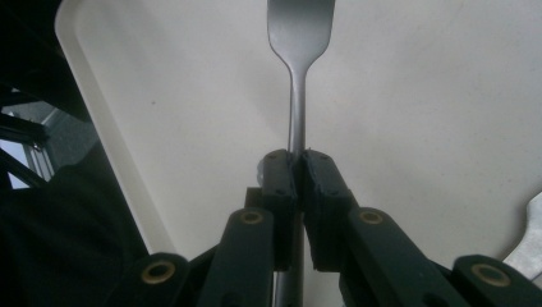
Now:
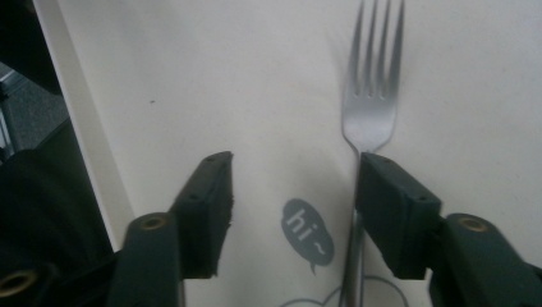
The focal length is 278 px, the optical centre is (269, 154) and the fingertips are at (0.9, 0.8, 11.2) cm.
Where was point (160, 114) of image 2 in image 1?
[161, 112]
